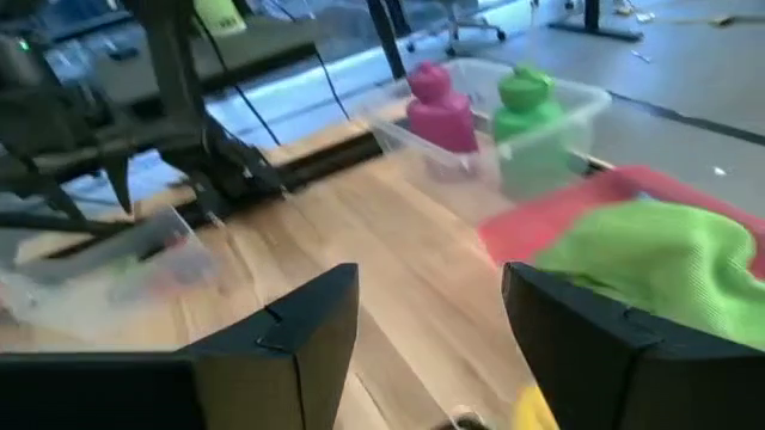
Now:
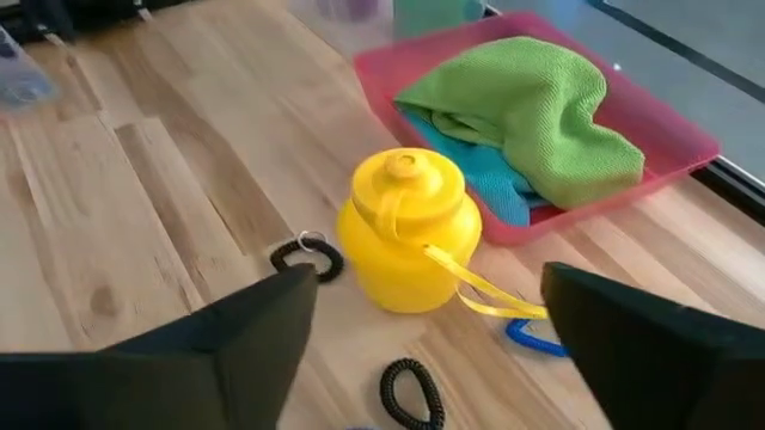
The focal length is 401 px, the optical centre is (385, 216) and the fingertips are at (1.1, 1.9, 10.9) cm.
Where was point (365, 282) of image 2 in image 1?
out of view
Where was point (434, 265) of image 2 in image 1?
out of view
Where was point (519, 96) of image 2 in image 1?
[660, 258]
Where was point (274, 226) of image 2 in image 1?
[423, 404]
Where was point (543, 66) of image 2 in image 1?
[679, 229]
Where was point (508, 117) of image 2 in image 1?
[653, 279]
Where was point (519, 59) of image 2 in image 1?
[652, 223]
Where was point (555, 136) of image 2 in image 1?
[715, 298]
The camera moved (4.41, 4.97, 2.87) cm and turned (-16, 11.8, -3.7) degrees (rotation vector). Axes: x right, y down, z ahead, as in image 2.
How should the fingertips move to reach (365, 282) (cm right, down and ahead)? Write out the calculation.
Match in image 1: out of view, so can't triangulate
Estimated depth ≈ 29.0 cm
Right of the camera = (x − centre x) × depth / focal length = (365 − 385) × 29.0 / 401 = -1.4 cm
Down from the camera = (y − centre y) × depth / focal length = (282 − 216) × 29.0 / 401 = 4.8 cm
From the fingertips = (right, down, depth) − fingertips = (-1.4, 4.8, 29.0) − (1.1, 1.9, 10.9) = (-2.5, 2.9, 18.1) cm
Between the fingers? no
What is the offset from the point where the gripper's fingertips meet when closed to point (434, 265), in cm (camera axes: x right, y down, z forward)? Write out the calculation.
Match in image 1: out of view, so can't triangulate
Estimated depth ≈ 24.7 cm
Right of the camera = (x − centre x) × depth / focal length = (434 − 385) × 24.7 / 401 = 3.0 cm
Down from the camera = (y − centre y) × depth / focal length = (265 − 216) × 24.7 / 401 = 3.0 cm
From the fingertips = (right, down, depth) − fingertips = (3.0, 3.0, 24.7) − (1.1, 1.9, 10.9) = (1.9, 1.1, 13.8) cm
Between the fingers? no
